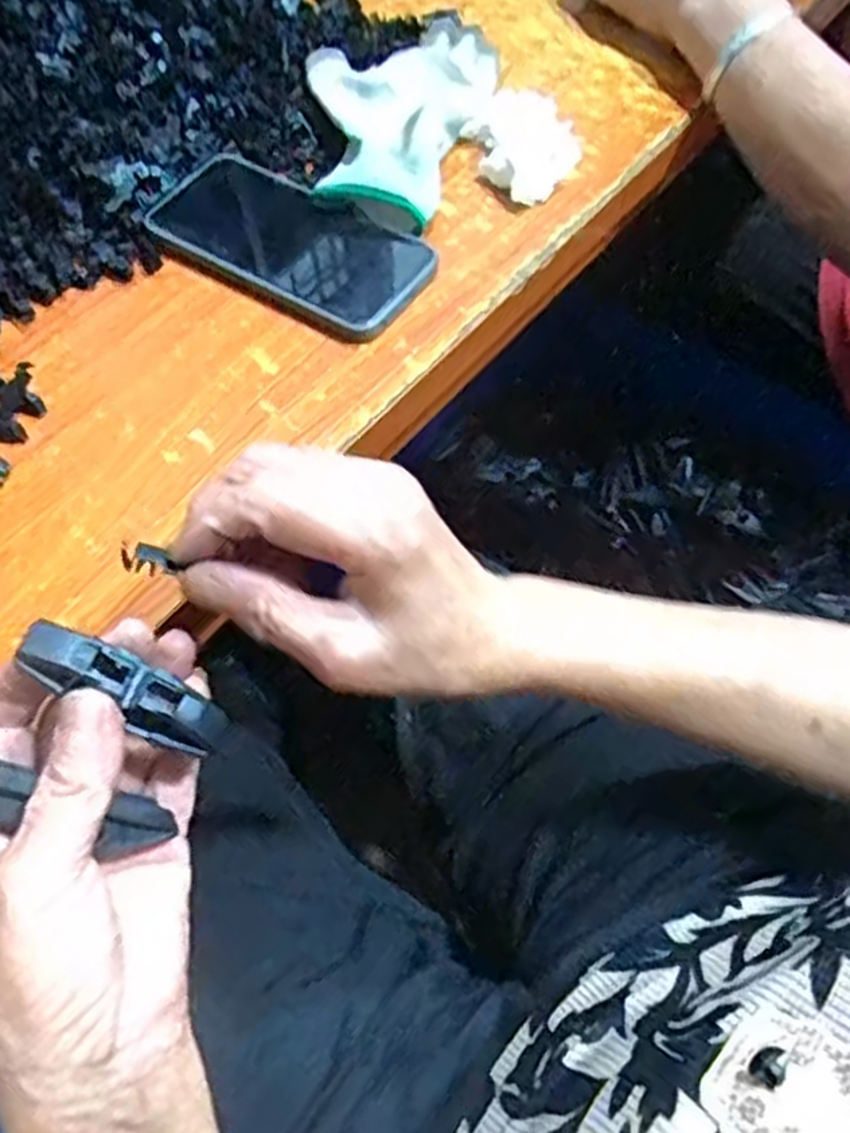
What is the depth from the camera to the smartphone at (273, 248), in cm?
50.1
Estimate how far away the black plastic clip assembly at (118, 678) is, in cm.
29.1
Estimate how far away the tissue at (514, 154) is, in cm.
53.7
